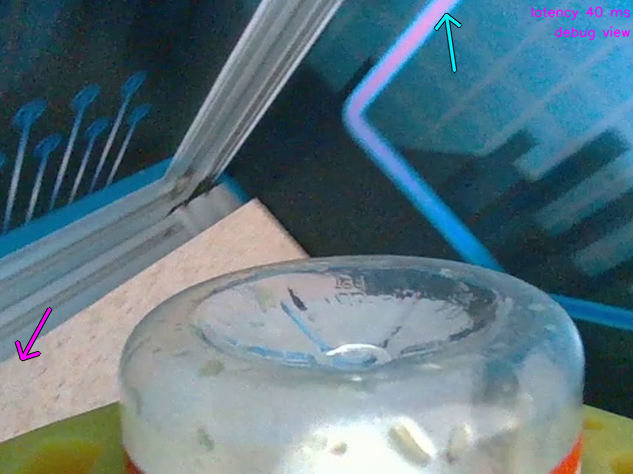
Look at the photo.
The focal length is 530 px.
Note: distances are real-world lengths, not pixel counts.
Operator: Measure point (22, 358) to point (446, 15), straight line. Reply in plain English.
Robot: They're about 36.9 cm apart.
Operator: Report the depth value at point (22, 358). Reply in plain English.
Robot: Its depth is about 36.3 cm.
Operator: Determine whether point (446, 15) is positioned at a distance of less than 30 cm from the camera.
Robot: nope
